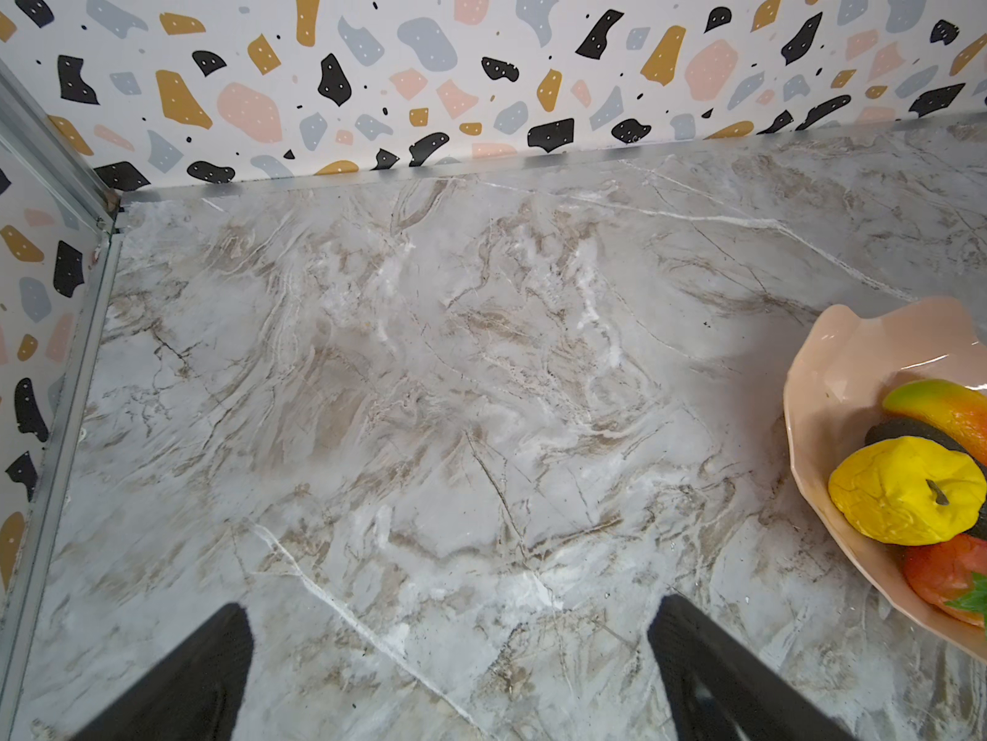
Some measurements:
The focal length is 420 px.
Prompt: Horizontal alignment with the fruit bowl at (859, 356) requires moving which way, left or right? Tell me briefly.
Response: Should be right.

Prompt: After going 47 cm forward, am I still short of the fruit bowl?
Response: Nope

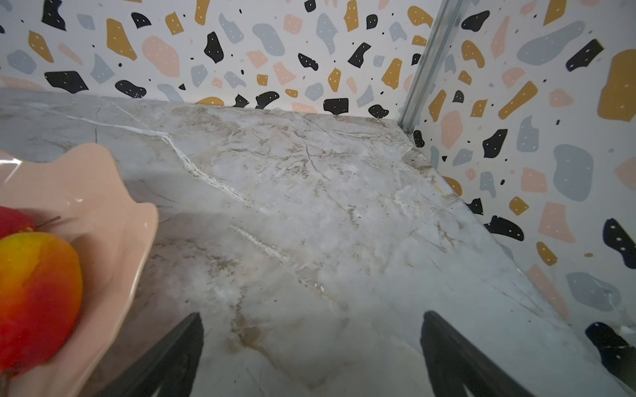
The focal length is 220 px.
Prompt: Horizontal alignment with the fruit bowl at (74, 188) requires moving which way, left or right? Tell me briefly.
Response: Should be left.

Prompt: After going 5.8 cm forward, am I still short of the fruit bowl?
Response: Yep

